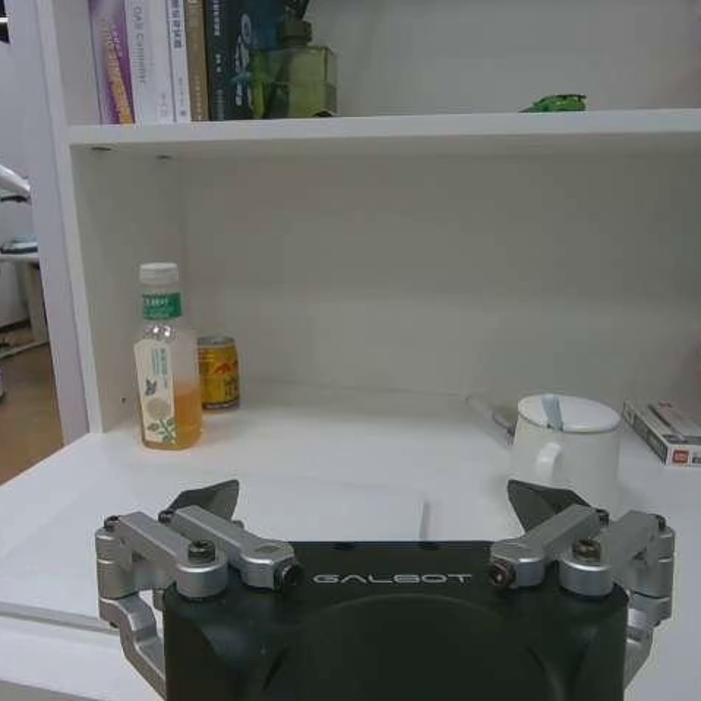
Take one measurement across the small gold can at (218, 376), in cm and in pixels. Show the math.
True size ≈ 9.4 cm
Endpoints: (216, 337), (221, 409)
Apparent size = √((221 − 216)² + (409 − 337)²) = 72 px
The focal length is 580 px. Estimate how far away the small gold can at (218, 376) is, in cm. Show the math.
Depth = focal length × true size ÷ apparent size = 580 × 9.4 ÷ 72 = 75.7 cm
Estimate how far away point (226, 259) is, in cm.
85.2
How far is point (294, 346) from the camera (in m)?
0.864
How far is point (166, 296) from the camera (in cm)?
61.4
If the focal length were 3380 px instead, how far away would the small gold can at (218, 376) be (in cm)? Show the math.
Depth = focal length × true size ÷ apparent size = 3380 × 9.4 ÷ 72 = 441.3 cm
